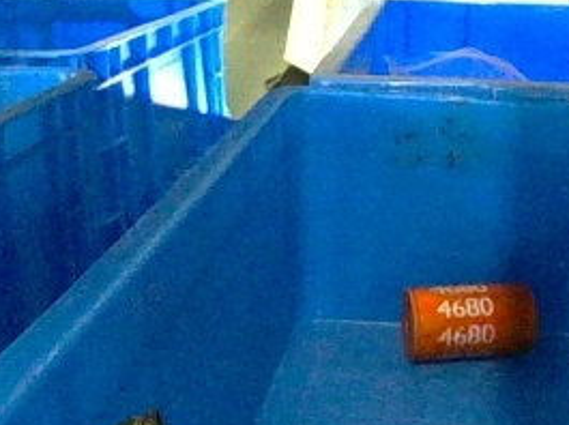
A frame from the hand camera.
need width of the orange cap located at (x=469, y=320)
1.7 inches
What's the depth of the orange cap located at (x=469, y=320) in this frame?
20.7 inches
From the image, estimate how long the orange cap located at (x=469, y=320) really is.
3.3 inches
